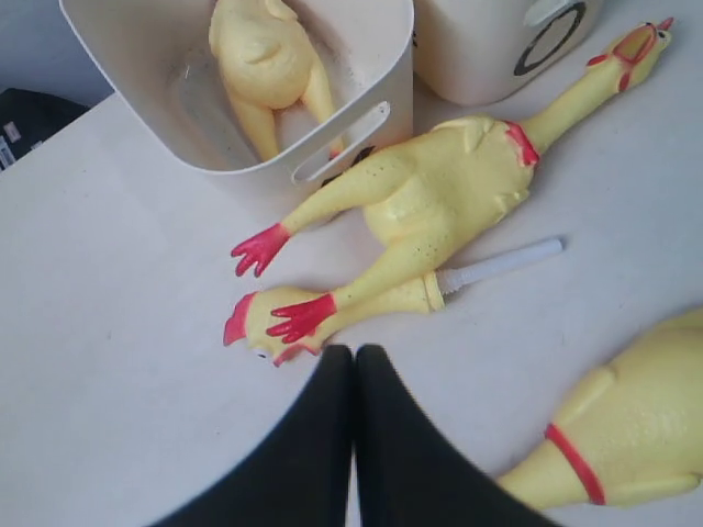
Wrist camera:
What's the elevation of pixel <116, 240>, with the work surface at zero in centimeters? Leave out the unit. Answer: 0.0
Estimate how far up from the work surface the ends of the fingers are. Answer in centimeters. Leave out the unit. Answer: 29.1
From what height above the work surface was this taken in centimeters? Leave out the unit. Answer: 41.3
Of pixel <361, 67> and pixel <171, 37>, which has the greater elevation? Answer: pixel <171, 37>
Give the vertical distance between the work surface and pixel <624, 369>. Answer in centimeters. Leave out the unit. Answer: 5.5
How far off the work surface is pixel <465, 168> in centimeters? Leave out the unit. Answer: 5.9
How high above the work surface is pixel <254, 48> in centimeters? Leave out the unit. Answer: 8.3
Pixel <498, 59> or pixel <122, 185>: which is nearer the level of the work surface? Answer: pixel <122, 185>
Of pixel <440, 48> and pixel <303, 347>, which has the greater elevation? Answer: pixel <440, 48>
